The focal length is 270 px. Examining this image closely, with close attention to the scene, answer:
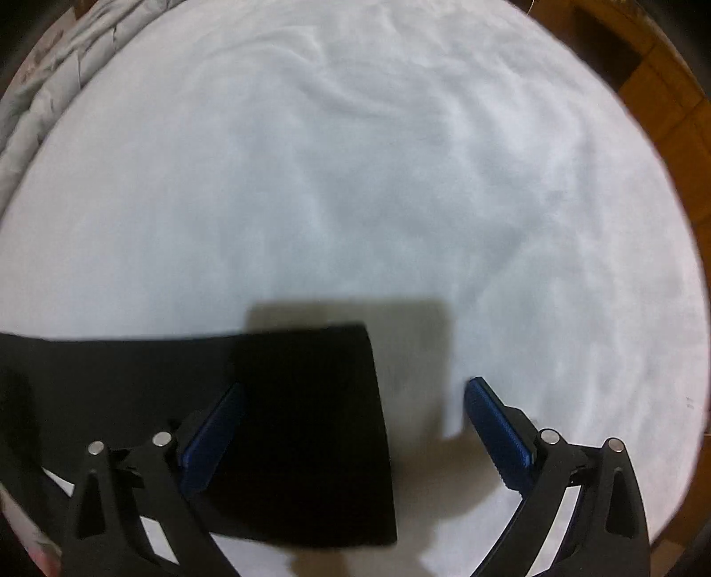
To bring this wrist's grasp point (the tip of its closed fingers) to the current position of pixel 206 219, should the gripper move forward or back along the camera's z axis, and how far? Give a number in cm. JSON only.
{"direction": "forward", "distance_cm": 3.7}

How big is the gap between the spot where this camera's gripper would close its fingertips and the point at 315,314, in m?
0.038

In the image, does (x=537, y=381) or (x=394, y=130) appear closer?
(x=537, y=381)

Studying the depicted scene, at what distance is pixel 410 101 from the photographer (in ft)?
0.569

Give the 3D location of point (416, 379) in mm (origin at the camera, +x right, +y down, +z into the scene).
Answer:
(29, 37, 125)

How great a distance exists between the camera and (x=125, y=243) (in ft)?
0.572

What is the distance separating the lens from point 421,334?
130 millimetres

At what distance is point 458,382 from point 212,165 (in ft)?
0.761

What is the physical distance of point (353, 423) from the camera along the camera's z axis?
0.123m

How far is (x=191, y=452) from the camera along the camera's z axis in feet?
0.213

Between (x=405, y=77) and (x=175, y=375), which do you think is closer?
(x=175, y=375)

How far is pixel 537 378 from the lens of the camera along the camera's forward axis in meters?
0.116

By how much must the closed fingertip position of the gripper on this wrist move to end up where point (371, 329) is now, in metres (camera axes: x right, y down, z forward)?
(0.007, -0.023, 0.004)

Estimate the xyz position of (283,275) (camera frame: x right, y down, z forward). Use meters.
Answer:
(-0.040, -0.014, 0.146)

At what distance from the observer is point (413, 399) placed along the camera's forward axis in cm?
12.3

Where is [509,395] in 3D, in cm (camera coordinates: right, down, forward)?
(7.8, 4.8, 11.6)

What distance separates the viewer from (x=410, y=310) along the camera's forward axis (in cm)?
13.3

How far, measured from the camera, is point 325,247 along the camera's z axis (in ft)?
0.483

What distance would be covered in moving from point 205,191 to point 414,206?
154 millimetres

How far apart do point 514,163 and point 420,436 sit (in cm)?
18.3

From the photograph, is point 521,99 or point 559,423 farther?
point 521,99

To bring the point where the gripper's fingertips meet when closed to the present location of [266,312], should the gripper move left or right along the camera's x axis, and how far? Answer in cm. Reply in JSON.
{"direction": "left", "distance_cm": 4.9}

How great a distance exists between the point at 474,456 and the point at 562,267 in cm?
11.8

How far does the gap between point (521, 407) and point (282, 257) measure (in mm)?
153
